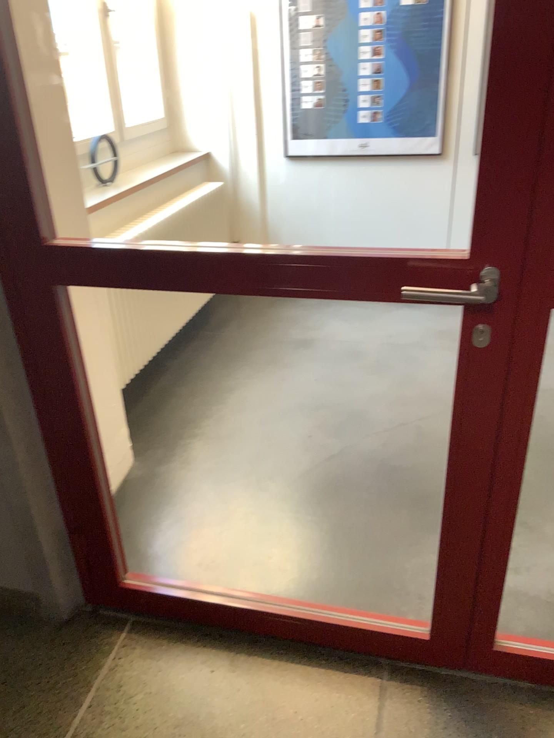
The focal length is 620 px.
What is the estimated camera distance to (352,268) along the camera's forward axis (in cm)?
117

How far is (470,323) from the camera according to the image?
1.17 metres

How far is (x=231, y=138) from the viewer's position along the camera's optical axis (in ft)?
12.4

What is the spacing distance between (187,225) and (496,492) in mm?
2504

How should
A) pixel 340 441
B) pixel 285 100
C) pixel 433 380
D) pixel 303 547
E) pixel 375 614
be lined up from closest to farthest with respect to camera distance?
pixel 375 614
pixel 303 547
pixel 340 441
pixel 433 380
pixel 285 100

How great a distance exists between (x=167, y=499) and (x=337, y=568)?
27.3 inches

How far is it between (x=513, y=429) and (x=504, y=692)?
0.76 meters

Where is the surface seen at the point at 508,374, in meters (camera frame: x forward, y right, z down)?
(1.19, 0.44, 0.02)

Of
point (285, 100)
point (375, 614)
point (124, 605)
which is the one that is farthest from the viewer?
point (285, 100)

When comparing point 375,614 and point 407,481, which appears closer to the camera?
point 375,614

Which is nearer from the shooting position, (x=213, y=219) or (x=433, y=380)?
(x=433, y=380)

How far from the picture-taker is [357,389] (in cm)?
293

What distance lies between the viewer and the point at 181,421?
275cm

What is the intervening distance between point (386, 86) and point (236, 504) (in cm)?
243

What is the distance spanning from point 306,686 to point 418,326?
2.30 meters

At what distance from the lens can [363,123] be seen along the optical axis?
11.6ft

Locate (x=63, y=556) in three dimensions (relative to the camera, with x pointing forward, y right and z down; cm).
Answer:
(175, -61, 54)

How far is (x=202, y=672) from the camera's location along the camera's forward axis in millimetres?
1628

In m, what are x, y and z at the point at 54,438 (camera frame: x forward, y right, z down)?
(1.56, -0.56, 0.18)

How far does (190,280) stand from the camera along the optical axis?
1273 mm

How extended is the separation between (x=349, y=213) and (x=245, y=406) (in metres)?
1.62

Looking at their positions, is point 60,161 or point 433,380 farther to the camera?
point 433,380

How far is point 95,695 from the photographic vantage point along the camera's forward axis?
158 centimetres
